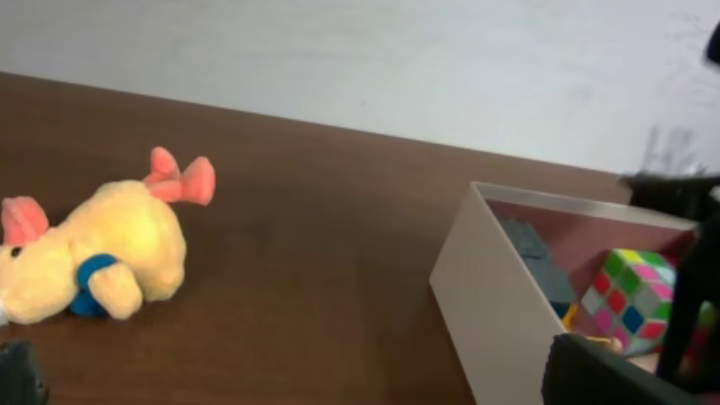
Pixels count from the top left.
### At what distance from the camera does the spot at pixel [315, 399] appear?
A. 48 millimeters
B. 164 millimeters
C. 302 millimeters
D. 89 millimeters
C. 302 millimeters

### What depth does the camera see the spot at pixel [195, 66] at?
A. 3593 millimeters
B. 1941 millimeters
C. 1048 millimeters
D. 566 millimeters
D. 566 millimeters

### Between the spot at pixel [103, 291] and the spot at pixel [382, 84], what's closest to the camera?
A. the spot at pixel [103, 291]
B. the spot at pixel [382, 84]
A. the spot at pixel [103, 291]

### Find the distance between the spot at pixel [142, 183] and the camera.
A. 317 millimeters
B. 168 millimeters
A. 317 millimeters

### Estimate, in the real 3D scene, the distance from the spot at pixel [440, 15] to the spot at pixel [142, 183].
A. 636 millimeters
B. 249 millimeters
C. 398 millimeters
C. 398 millimeters

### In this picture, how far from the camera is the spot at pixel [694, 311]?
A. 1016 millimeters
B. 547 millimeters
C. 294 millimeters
C. 294 millimeters

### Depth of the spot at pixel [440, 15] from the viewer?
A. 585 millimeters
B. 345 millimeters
A. 585 millimeters

